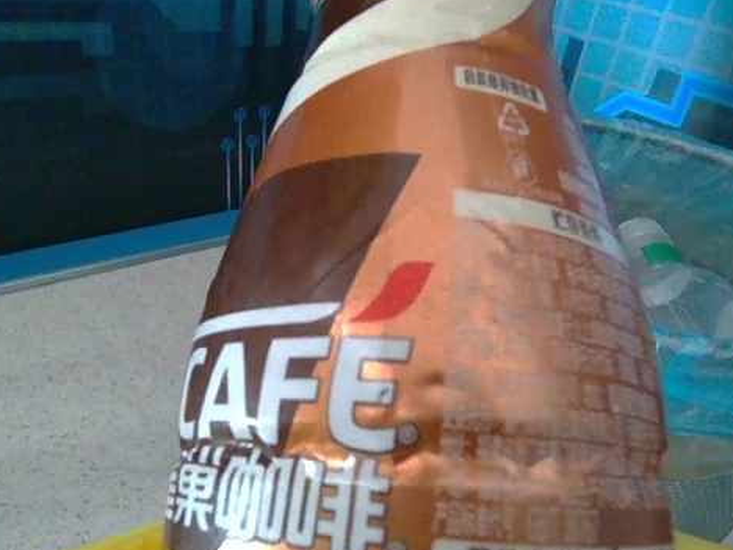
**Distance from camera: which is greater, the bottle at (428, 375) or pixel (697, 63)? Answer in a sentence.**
Pixel (697, 63) is more distant.

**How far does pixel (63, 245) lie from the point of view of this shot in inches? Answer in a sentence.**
It's 30.1 inches away.

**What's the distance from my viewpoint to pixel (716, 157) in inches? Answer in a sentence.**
I'd say 15.1 inches.

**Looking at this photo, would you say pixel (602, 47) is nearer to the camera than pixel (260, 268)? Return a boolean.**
False

